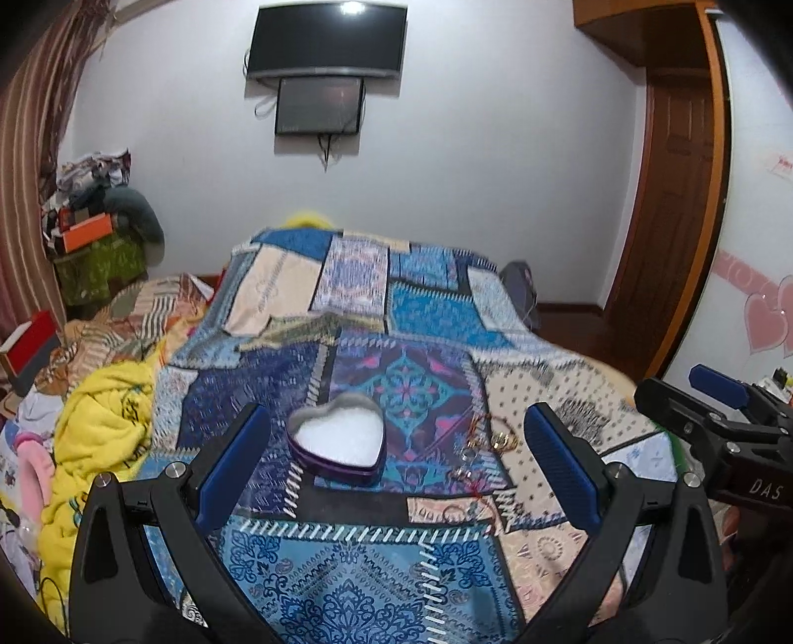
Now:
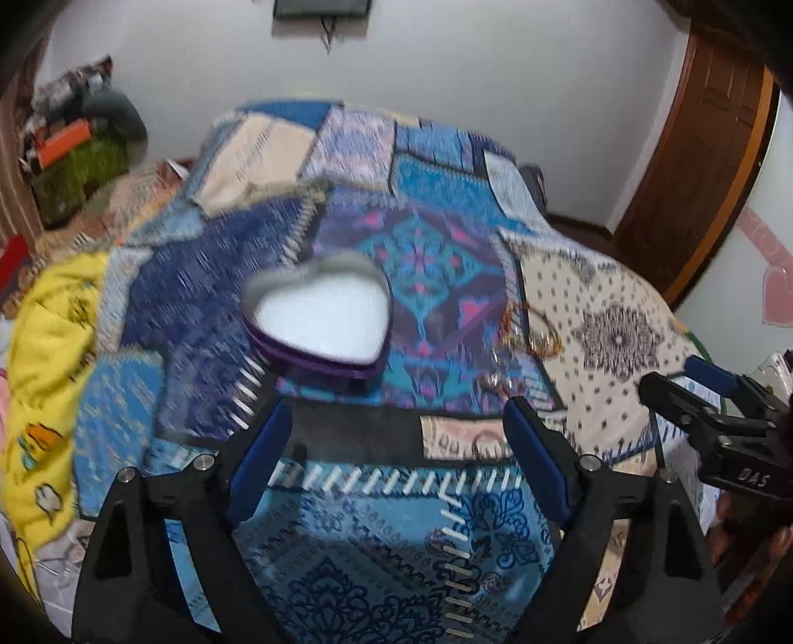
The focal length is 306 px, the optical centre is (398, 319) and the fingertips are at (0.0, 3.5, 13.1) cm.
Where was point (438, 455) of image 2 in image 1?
[418, 520]
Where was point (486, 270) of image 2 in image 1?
[457, 393]
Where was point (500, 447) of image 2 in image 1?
[463, 515]
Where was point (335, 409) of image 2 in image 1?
[351, 495]
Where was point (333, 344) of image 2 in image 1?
[348, 455]
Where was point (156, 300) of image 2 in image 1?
[213, 417]
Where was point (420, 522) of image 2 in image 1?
[406, 558]
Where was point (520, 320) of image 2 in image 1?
[484, 427]
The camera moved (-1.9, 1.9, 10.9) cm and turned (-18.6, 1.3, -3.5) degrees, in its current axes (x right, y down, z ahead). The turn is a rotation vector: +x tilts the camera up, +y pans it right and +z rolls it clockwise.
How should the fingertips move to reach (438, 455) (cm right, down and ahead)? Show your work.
In image 1: (418, 520)
Lens distortion: too large to triangulate
Estimated depth: about 15.9 cm
Right of the camera: about 2.3 cm
Down from the camera: about 7.7 cm
Offset = (right, down, depth) - fingertips = (2.3, 7.7, 15.9) - (0.0, 3.5, 13.1) = (2.3, 4.2, 2.8) cm
Between the fingers? no
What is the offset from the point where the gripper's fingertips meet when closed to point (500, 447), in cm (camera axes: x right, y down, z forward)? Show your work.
In image 1: (463, 515)
Lens distortion: large, but it has little effect on this depth
With the camera's turn undone = (463, 515) rotated by (18.6, -1.3, 3.5) degrees = (440, 398)
Shift in x = 440 - 500 = -60 px
Pixels from centre = 440 - 398 = 42 px
Depth = (focal length * move right - pixels from centre * move ahead) / shift = (306 * (-1.9) - 42 * 10.9) / (-60) = (-581.4 - 457.8) / (-60) = -1039.2 / (-60) = 17.3 cm
Right of the camera: about 6.5 cm
Down from the camera: about 8.1 cm
Offset = (right, down, depth) - fingertips = (6.5, 8.1, 17.3) - (0.0, 3.5, 13.1) = (6.5, 4.6, 4.2) cm
Between the fingers? no
